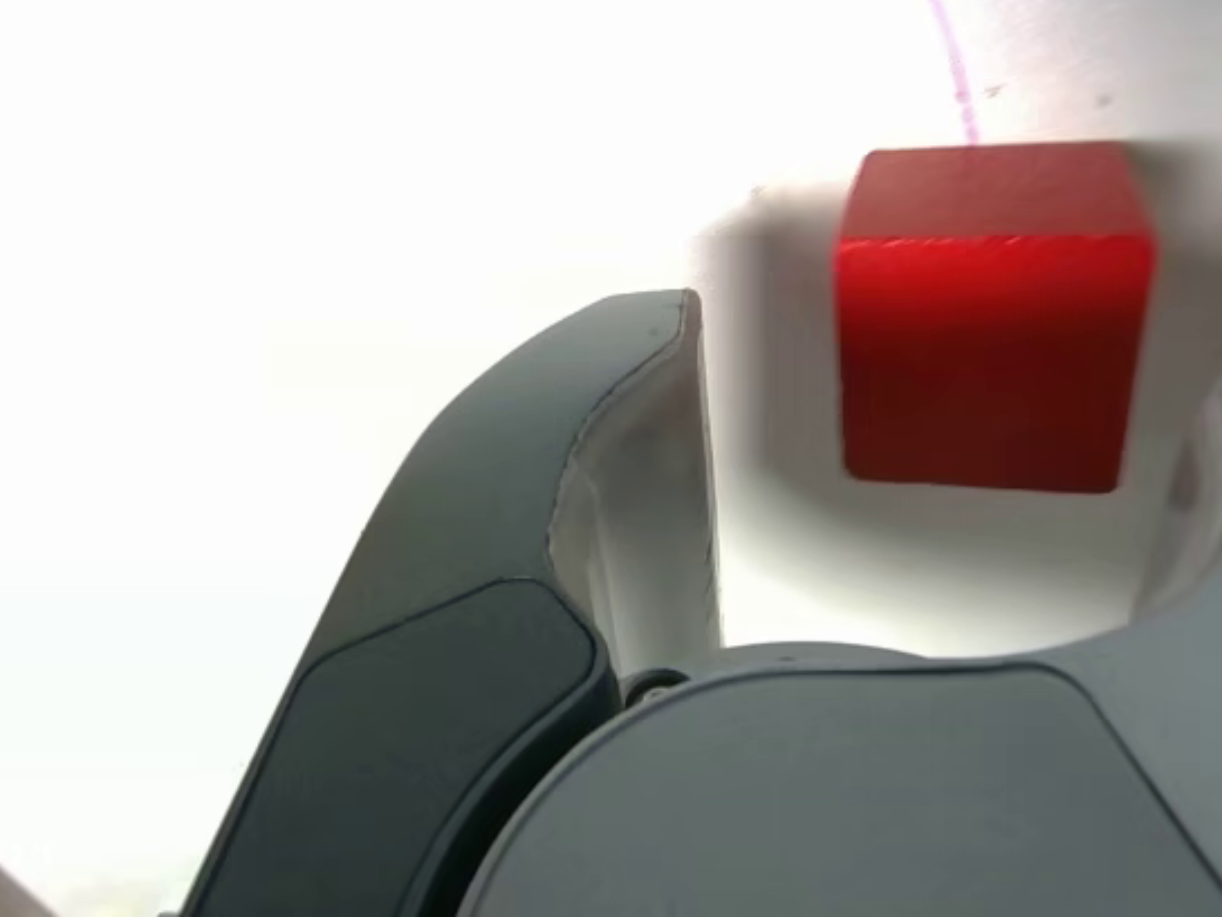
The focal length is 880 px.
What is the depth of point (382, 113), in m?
0.170
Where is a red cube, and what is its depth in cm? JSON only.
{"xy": [994, 312], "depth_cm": 11.0}
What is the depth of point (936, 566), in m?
0.190
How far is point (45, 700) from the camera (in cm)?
34.9
